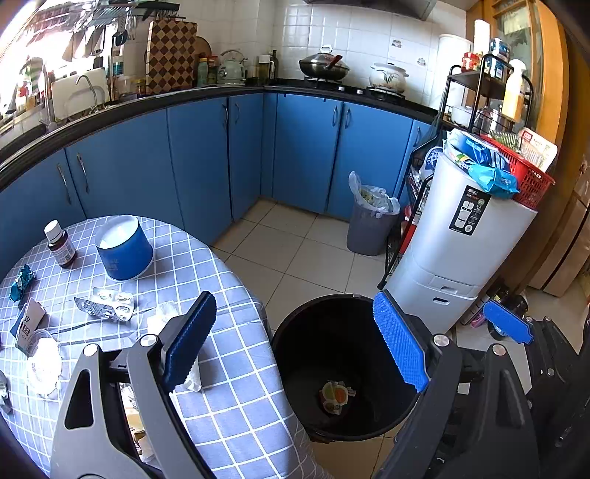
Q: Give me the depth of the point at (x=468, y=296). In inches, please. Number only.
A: 24.1
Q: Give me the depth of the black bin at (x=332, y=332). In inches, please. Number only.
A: 15.5
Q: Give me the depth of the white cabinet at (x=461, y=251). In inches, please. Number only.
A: 21.1
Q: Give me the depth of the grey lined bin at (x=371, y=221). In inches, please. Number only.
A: 42.9
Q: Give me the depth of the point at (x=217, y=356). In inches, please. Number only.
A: 7.3
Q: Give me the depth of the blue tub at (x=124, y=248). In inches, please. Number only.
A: 8.6
